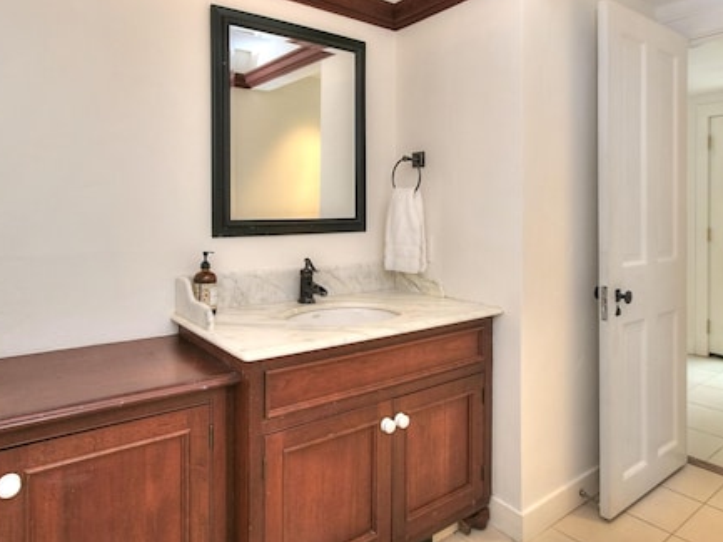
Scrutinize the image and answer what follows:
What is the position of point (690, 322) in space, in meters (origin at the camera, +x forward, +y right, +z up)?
(4.66, 2.84, -0.44)

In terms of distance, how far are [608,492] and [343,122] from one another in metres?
1.89

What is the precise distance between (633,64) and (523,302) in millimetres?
1124

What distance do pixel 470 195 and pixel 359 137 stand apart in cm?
58

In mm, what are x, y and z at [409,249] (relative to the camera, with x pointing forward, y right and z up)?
(2318, 210, 96)

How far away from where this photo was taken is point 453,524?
2.05 meters

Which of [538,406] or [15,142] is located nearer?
[15,142]

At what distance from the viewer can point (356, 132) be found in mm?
2381

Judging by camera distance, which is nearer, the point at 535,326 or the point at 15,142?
the point at 15,142

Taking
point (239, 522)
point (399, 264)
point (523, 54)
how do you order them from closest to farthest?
point (239, 522), point (523, 54), point (399, 264)

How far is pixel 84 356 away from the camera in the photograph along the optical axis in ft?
5.39

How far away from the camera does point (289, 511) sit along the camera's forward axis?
156cm

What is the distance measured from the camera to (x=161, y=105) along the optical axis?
185cm

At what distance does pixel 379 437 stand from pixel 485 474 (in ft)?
1.96

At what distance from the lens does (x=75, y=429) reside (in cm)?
126

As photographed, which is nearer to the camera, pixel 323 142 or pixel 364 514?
pixel 364 514

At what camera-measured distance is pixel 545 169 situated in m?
2.07

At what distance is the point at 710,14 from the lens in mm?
2470

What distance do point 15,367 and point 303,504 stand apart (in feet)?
3.04

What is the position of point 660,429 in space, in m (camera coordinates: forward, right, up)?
(2.46, 1.35, -0.72)

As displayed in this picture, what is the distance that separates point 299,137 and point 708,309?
4082mm

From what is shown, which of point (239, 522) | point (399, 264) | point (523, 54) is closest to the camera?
point (239, 522)

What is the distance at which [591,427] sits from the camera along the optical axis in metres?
2.37
